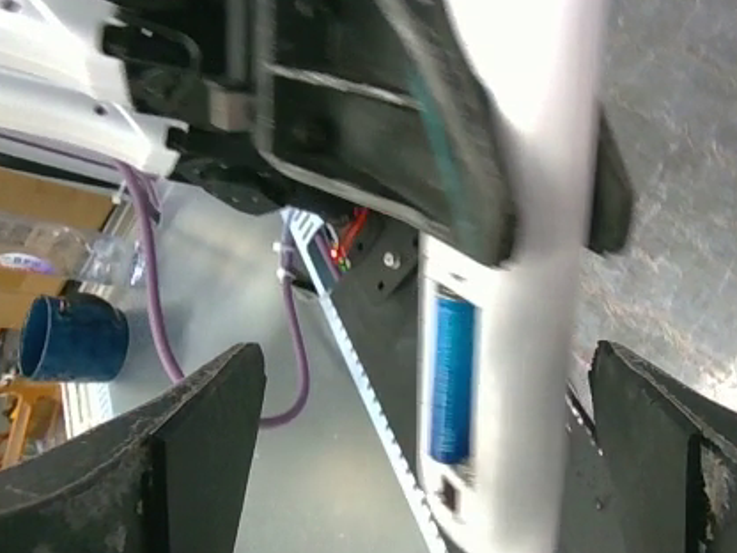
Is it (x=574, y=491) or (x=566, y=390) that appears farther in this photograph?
(x=574, y=491)

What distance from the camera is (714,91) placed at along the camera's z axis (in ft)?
1.036

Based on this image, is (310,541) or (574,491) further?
(310,541)

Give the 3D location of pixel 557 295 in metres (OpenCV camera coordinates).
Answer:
(0.038, 0.004, 0.135)

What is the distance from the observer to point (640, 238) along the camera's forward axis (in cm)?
33.3

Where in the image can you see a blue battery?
(452, 378)

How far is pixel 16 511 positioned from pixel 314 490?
0.440 meters

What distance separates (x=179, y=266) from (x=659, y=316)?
524mm

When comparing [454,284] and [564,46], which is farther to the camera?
[454,284]

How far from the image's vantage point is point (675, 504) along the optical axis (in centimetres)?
9.6

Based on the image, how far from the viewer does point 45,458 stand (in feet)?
0.304

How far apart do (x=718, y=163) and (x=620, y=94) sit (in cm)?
7.2

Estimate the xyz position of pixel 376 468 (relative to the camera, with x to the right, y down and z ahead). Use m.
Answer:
(0.006, 0.123, 0.447)

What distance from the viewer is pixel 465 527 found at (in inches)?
6.48

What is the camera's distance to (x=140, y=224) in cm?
44.0

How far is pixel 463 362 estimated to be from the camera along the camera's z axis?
0.506ft

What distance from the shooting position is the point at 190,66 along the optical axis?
0.283m
